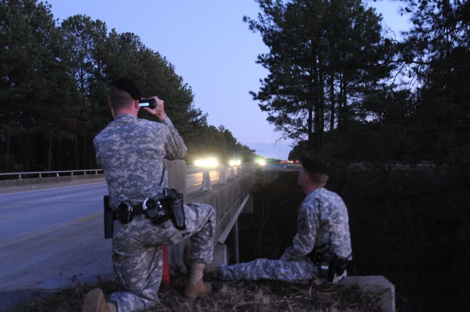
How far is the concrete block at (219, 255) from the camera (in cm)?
678.1
